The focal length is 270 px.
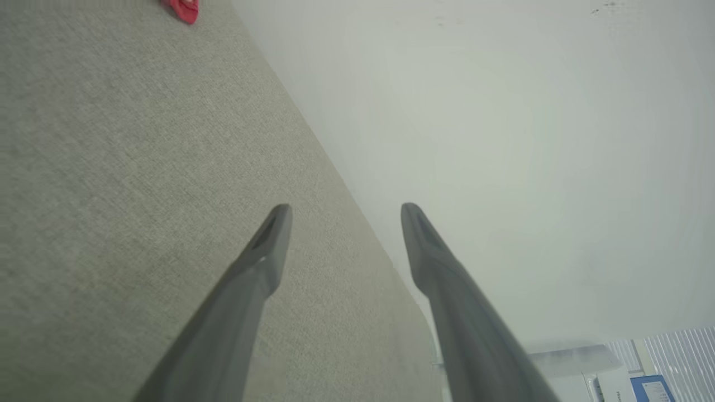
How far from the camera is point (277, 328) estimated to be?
0.22 meters

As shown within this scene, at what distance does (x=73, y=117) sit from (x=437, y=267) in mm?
196

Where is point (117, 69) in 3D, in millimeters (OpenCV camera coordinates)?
(-153, -80, 169)

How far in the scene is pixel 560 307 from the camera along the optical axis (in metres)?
0.88

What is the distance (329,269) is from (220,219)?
0.494 feet

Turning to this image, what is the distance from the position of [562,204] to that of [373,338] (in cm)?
60.9

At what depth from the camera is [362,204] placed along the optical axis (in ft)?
2.34

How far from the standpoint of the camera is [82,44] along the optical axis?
154 mm

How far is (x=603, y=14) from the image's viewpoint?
0.45 metres

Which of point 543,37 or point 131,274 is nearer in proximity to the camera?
point 131,274

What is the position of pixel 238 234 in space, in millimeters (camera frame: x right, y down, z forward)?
(-92, 33, 216)

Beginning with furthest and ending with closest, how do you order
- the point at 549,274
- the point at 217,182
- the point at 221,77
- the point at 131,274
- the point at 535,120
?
the point at 549,274, the point at 535,120, the point at 221,77, the point at 217,182, the point at 131,274

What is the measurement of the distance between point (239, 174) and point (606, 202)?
85.2 centimetres

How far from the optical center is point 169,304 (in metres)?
0.16

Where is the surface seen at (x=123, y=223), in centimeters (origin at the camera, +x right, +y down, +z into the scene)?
(-12.8, 1.7, 14.7)

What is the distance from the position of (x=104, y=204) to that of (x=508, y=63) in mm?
613

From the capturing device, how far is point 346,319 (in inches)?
12.50

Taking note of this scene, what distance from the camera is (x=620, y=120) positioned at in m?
0.55

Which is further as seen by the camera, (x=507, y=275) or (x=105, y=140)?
(x=507, y=275)

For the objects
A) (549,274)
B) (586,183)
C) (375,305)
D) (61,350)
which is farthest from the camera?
(549,274)

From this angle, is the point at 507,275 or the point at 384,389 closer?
the point at 384,389

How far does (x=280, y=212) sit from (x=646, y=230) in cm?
101.4

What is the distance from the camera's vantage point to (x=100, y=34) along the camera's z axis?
0.544 feet
